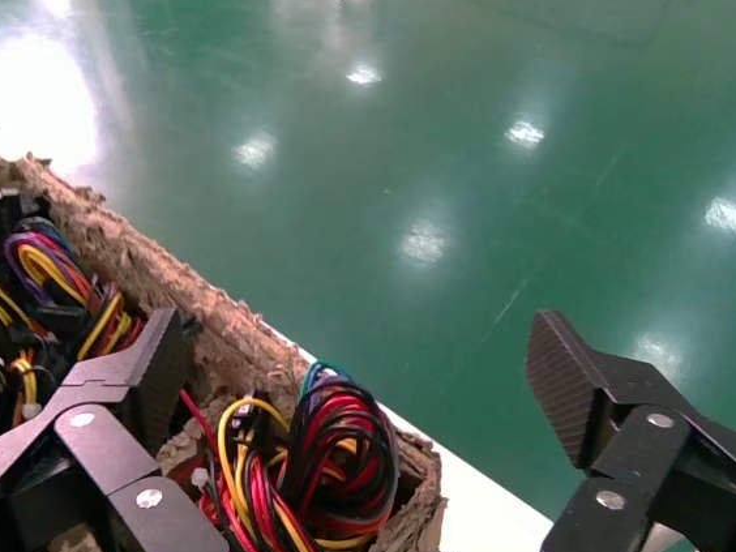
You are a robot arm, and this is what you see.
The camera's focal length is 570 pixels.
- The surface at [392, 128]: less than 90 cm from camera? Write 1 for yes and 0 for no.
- 0
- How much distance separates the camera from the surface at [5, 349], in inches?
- The depth is 9 in.
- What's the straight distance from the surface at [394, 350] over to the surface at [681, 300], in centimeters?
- That's roughly 70 cm.
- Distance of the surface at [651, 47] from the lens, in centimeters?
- Its depth is about 218 cm.
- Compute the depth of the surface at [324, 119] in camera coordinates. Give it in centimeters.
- I'd estimate 185 cm.
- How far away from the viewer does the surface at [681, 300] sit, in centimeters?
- Estimated at 141 cm.
